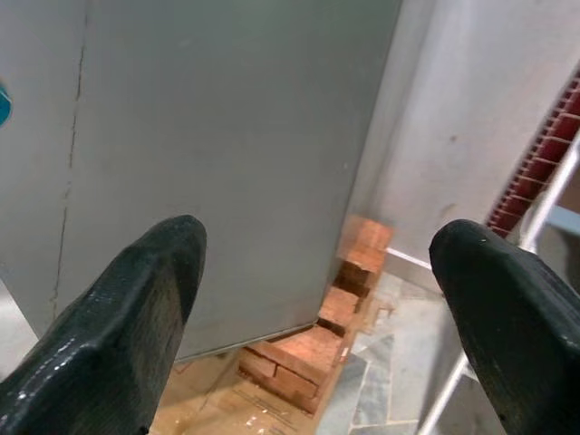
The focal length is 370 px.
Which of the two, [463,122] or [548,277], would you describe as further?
[463,122]

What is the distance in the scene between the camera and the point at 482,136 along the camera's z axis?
847 millimetres

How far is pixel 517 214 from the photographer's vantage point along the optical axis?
854 millimetres

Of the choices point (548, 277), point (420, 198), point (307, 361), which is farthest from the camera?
point (420, 198)

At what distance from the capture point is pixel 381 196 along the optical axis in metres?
1.04

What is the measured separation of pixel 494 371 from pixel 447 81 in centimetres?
87.2

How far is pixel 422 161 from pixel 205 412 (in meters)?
0.77

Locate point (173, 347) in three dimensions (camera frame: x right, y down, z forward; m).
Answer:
(-0.026, 0.030, 0.082)

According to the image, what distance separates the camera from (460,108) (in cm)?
83.8

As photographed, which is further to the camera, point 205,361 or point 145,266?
point 205,361

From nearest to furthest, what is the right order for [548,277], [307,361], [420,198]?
1. [548,277]
2. [307,361]
3. [420,198]

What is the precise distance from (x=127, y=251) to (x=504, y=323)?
0.246ft

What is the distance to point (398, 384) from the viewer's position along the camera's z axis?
0.87 m

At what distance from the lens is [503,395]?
0.07m

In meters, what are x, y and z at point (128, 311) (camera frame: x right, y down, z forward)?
(-0.027, 0.016, 0.060)

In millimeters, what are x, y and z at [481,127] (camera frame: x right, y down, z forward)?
(434, -192, 839)

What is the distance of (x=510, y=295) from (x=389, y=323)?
1004 mm

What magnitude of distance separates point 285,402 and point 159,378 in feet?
2.73

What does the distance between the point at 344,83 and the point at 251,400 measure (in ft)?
2.29

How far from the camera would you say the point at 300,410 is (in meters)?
0.80

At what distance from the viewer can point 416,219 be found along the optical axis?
3.372 feet

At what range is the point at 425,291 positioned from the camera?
110.7 cm

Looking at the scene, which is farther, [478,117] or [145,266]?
[478,117]
